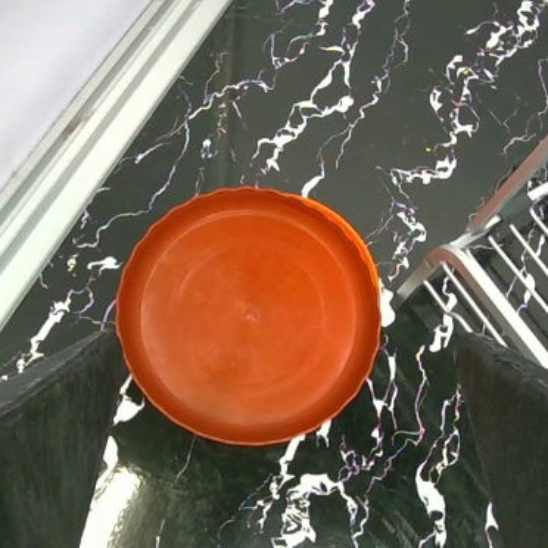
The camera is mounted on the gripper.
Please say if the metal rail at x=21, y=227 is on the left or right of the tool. Left
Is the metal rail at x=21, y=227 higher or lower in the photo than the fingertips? Higher
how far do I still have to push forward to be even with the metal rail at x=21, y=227 0.230 metres
